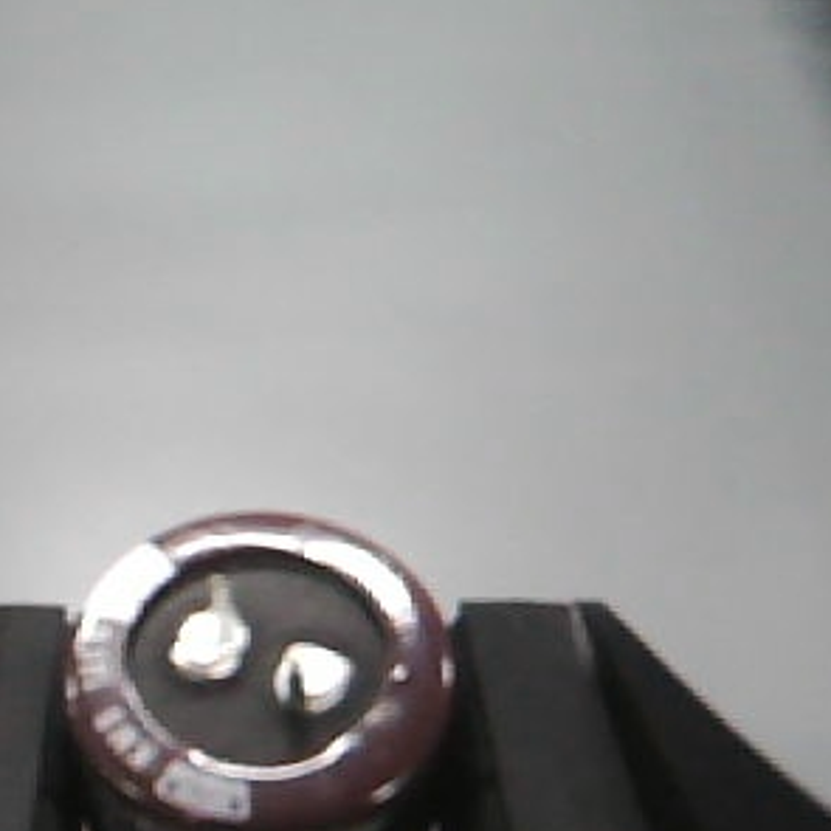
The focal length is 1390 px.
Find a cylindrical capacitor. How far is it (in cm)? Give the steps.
Location: (263, 669)
Endpoints: (94, 780), (426, 780)
Apparent span = 426 − 94 = 332 px
Real span ≈ 2.4 cm
Distance = focal length × real span / apparent span = 1390 × 2.4 / 332 = 10.0 cm
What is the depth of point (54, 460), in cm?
137.4
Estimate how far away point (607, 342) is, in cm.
150.8
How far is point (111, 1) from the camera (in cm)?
186.7
